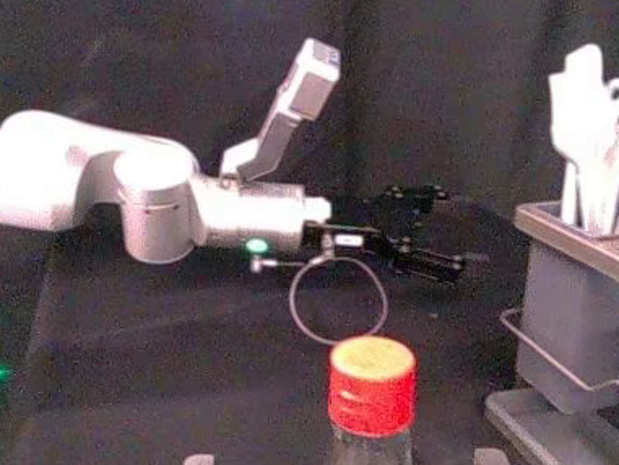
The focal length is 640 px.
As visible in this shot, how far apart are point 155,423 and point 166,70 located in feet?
1.770

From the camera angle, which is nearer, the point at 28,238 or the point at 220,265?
the point at 220,265

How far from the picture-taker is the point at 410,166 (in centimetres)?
99.2

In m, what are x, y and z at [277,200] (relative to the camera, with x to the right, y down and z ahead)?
(-0.026, -0.025, 0.502)

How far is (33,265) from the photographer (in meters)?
0.917

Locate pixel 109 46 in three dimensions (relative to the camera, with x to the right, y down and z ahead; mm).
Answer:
(-261, -243, 832)

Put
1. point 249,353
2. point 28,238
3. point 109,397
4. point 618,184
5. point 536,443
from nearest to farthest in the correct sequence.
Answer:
point 618,184 → point 536,443 → point 109,397 → point 249,353 → point 28,238

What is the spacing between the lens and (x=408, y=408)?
21.0 centimetres

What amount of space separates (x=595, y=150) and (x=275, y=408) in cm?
28.4

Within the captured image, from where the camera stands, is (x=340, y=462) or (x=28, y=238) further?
(x=28, y=238)

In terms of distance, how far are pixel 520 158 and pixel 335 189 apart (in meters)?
0.300

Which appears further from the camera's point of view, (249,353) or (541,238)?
(249,353)

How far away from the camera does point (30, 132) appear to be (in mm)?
507

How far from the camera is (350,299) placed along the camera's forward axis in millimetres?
644

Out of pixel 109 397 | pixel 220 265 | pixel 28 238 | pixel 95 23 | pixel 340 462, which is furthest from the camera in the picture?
pixel 28 238

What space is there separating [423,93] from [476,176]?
16.5 centimetres

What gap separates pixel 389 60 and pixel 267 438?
63.5 cm

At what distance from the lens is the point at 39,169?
18.98 inches

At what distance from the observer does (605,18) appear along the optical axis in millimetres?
935

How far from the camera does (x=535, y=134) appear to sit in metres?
0.997

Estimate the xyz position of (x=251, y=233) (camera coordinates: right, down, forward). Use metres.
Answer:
(-0.046, 0.001, 0.500)

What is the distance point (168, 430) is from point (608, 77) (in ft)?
2.733

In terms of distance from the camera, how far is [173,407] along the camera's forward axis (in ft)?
1.572
